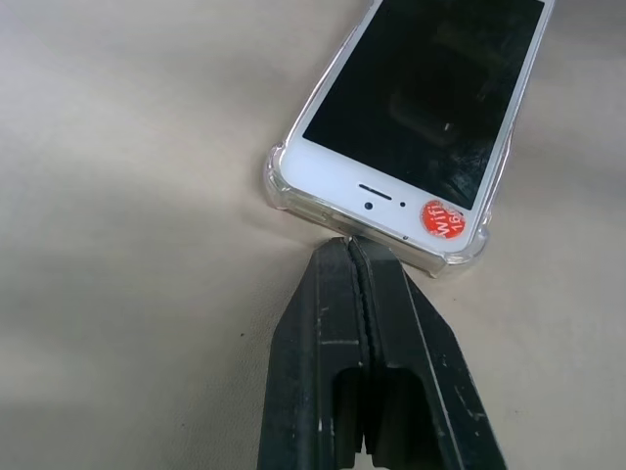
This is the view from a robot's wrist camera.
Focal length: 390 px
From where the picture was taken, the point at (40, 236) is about 96mm away.
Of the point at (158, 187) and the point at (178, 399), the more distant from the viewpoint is the point at (158, 187).
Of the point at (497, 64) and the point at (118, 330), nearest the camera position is the point at (118, 330).
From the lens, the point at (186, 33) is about 125mm away.
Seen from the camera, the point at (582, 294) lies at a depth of 110mm.
